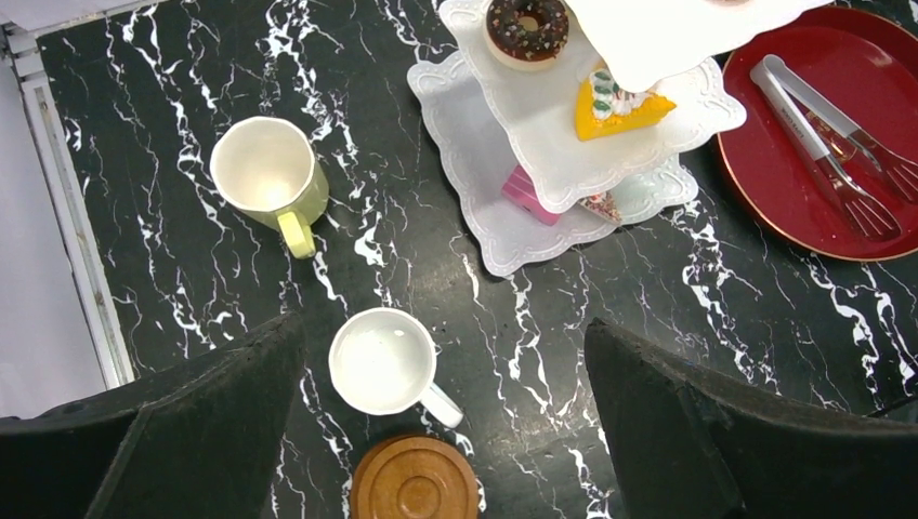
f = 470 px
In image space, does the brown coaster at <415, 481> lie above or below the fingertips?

below

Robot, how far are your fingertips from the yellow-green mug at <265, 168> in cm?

32.8 cm

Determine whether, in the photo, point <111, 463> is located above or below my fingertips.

below

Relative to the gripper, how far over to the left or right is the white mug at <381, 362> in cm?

6.1 cm to the left

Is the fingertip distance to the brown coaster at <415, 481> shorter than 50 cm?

yes

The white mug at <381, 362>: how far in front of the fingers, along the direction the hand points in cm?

12.3 cm

